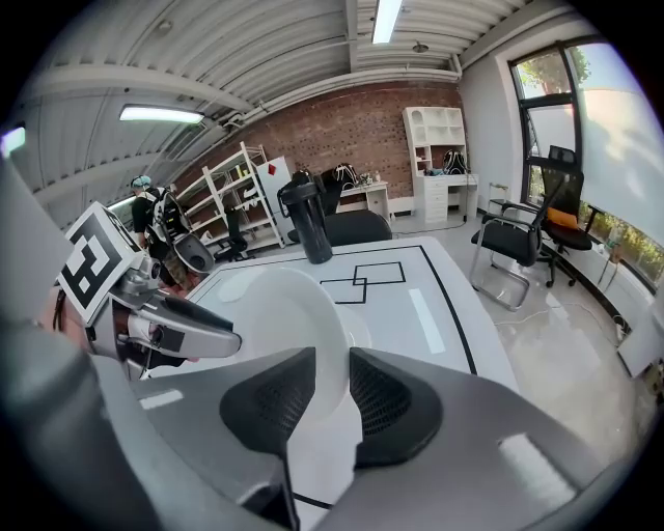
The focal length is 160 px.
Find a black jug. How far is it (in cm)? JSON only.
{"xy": [301, 196], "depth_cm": 29.4}
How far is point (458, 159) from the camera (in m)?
1.689
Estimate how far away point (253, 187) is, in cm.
248.2
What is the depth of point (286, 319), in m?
0.141
